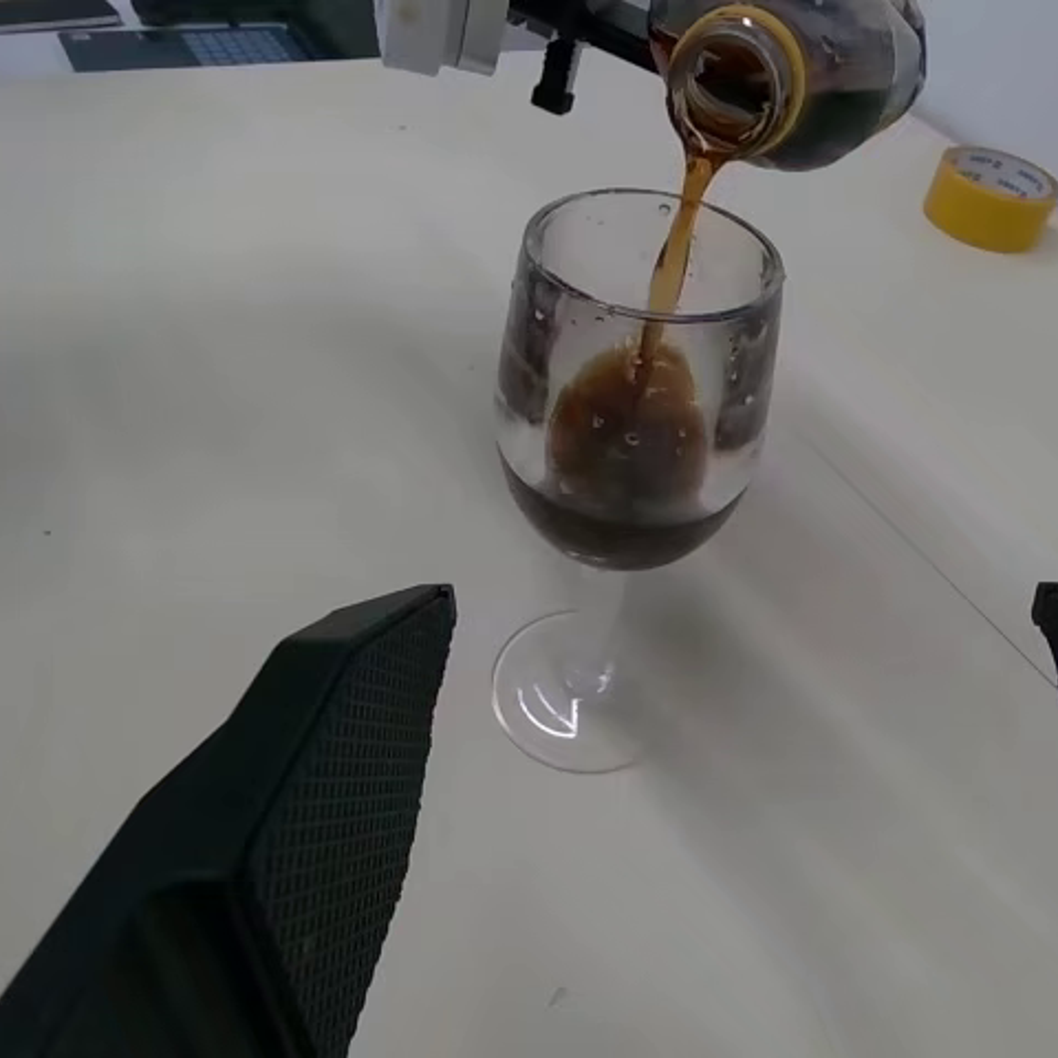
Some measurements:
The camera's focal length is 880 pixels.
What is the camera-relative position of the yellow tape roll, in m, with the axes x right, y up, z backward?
(0.232, 0.225, -0.589)
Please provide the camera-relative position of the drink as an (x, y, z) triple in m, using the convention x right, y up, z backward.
(0.004, 0.066, -0.207)
